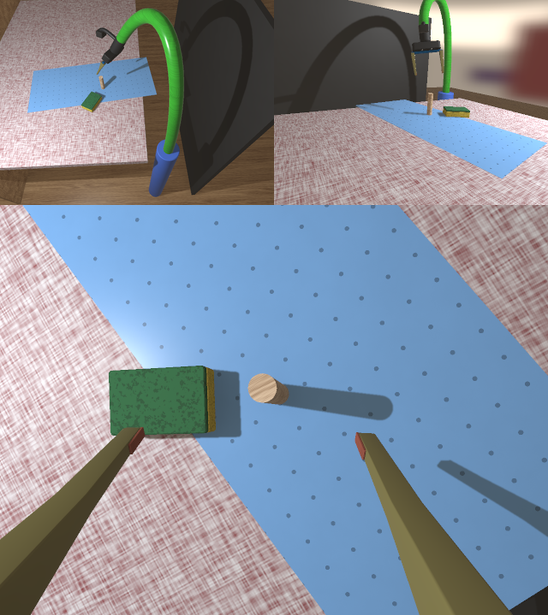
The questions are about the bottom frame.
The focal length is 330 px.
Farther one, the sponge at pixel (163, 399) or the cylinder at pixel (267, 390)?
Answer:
the sponge
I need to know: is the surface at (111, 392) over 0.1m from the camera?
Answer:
yes
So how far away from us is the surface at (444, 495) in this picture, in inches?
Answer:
10.4in
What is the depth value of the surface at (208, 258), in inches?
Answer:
11.6in
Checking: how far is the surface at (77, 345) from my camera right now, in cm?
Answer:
31.3cm
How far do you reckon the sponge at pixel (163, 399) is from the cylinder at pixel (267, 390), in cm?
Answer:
11.0cm
